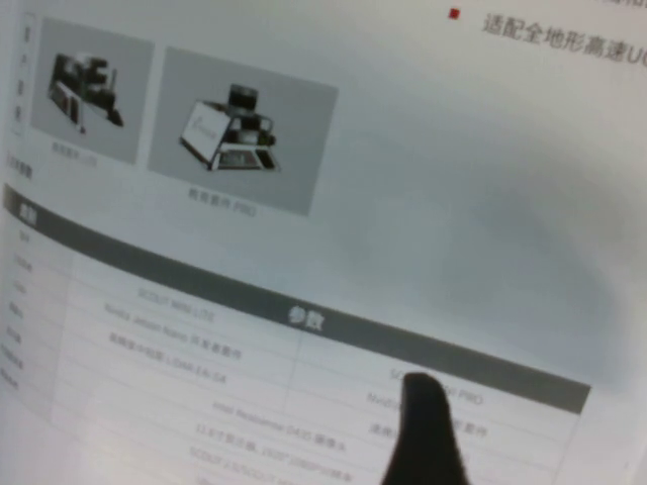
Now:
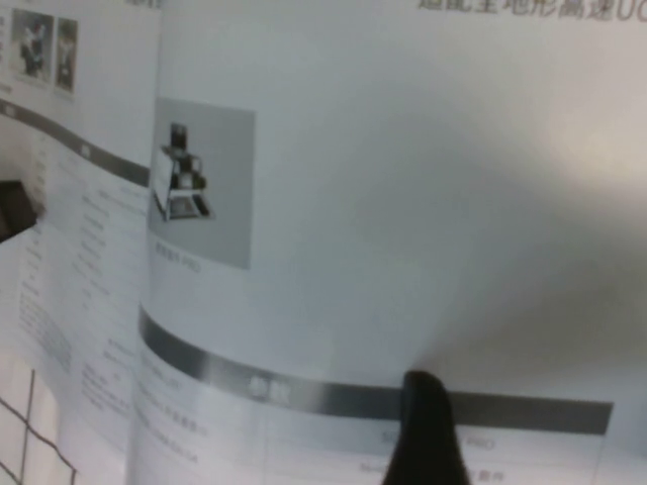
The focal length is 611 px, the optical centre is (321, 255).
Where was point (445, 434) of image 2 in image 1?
on the gripper
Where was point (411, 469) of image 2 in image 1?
on the gripper
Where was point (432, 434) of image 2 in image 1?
on the gripper
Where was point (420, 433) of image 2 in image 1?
on the gripper
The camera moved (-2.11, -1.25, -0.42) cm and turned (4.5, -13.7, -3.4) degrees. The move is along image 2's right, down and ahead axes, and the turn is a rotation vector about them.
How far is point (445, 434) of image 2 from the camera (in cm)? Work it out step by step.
Match in image 1: it moves with the camera, so can't triangulate
Depth by eye ~ 9.2 cm
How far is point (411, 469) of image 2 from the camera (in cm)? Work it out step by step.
Match in image 1: it moves with the camera, so can't triangulate
Depth by eye ~ 8.3 cm
